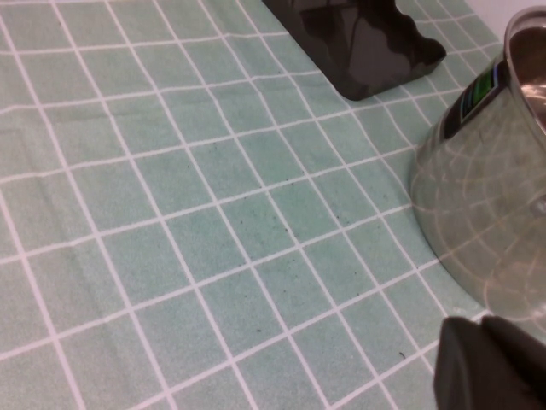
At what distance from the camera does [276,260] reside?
329 mm

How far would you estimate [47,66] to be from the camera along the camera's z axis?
34.0 cm

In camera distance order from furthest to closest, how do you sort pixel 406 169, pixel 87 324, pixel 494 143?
pixel 406 169
pixel 494 143
pixel 87 324

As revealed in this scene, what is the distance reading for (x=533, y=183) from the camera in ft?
0.989

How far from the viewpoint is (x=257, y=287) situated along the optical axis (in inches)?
12.36

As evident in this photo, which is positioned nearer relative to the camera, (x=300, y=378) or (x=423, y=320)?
(x=300, y=378)

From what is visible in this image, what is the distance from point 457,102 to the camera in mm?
377

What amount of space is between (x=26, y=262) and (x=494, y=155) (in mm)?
276

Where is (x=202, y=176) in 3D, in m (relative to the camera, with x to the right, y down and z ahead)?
(-0.045, -0.026, 0.342)

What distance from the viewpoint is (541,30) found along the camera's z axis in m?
0.391

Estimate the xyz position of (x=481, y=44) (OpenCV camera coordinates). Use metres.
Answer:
(0.232, -0.189, 0.577)

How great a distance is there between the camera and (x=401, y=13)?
1.688ft

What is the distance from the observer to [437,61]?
49.0cm

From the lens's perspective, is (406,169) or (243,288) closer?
(243,288)

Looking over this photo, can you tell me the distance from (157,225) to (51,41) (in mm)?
152

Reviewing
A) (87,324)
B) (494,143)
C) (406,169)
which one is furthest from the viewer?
(406,169)

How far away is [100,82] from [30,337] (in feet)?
0.580

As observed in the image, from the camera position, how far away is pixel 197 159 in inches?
13.65

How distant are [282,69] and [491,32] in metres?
0.315

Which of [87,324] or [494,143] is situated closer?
[87,324]

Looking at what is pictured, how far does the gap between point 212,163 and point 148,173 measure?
0.045 meters

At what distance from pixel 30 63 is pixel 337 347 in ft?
0.868

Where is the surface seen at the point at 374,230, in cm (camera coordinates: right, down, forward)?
(7.5, 1.0, 37.4)
